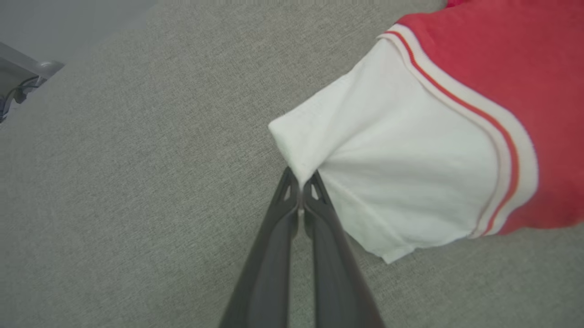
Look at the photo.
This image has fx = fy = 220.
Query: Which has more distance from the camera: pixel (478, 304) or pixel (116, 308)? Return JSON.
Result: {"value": "pixel (116, 308)"}
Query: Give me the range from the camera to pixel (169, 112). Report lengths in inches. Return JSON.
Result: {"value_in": 6.9}
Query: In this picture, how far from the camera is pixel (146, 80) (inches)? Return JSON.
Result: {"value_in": 7.4}
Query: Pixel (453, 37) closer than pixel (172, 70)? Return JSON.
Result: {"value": true}
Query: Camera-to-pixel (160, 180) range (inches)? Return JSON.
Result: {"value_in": 6.4}
